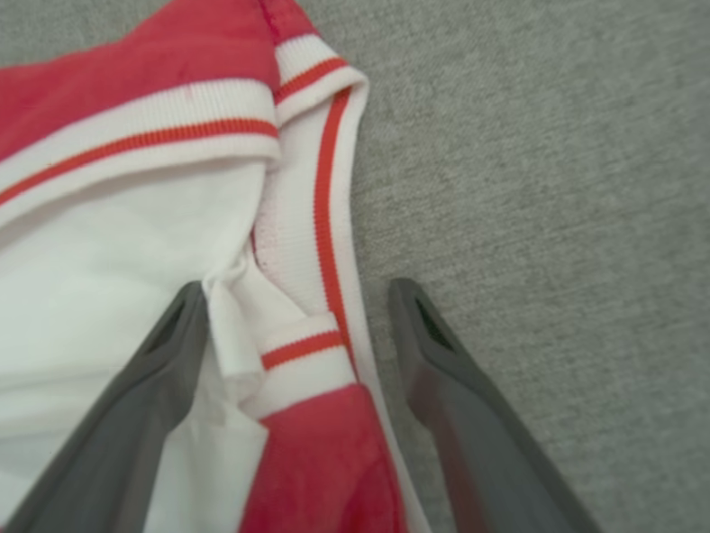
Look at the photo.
What distance is pixel column 468, row 5 from the camera at (cm)? -> ~10.8 cm
How far does the camera sit from pixel column 638, row 330 (cm)? -> ~9.7 cm
Estimate the camera's range to pixel column 146, row 46. (in cm) -> ~9.1 cm
Would you say pixel column 423, row 96 sits under 19 cm away from the camera? Reply YES or NO. -> YES
How far does the camera sit from pixel column 531, row 269 (cm)? -> ~9.9 cm
From the viewpoint of this shot, is pixel column 184, row 38 under 5 cm away? Reply YES or NO. -> NO
What's the camera's distance to pixel column 174, row 305 (cm)? -> ~8.6 cm
